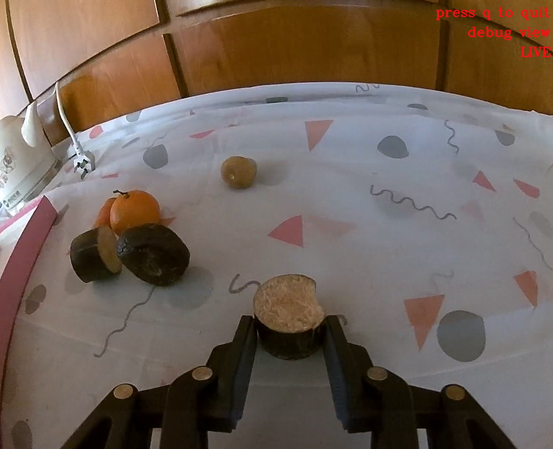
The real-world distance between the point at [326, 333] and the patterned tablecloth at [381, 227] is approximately 0.088 m.
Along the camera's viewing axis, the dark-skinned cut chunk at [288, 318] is 0.102 m out.
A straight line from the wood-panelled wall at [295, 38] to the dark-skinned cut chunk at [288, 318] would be 0.351 m long.
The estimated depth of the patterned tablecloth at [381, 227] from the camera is 0.161 m.
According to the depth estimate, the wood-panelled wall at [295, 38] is 0.296 m from the camera.
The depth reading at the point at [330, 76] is 0.327 m.
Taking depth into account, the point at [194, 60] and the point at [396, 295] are 0.392 m apart.
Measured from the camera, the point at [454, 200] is 0.171 m away.
